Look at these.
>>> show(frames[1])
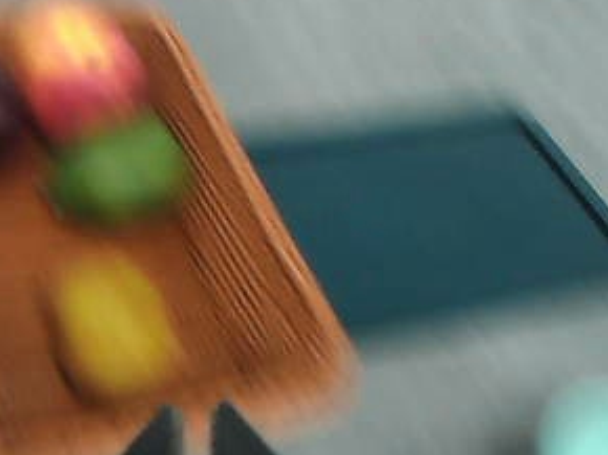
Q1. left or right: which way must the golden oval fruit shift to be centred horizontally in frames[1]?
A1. Right.

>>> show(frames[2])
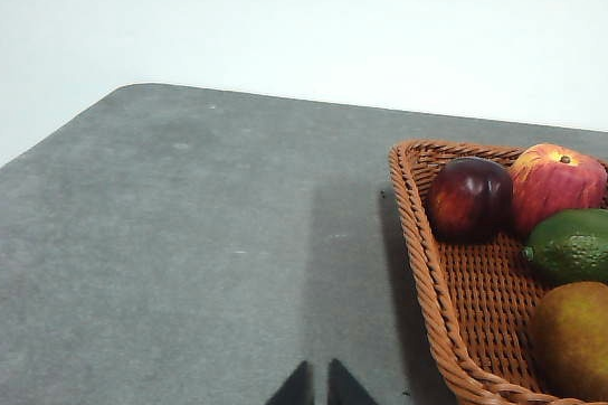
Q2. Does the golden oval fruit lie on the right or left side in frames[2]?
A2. Right.

